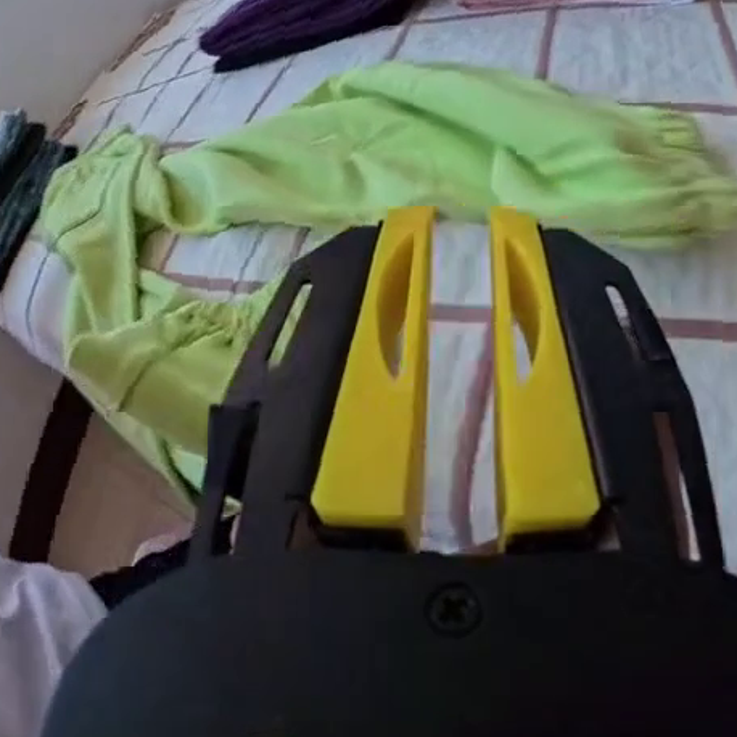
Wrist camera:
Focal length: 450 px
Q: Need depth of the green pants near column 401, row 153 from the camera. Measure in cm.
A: Roughly 35.5 centimetres from the viewpoint.
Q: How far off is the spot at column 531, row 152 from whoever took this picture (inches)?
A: The depth is 10.8 inches.
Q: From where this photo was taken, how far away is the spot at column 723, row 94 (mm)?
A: About 243 millimetres.
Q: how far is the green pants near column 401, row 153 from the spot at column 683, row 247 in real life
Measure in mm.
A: 241 millimetres or so.
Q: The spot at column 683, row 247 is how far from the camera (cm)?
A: Around 22.6 centimetres.
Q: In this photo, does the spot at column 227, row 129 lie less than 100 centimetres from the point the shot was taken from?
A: Yes
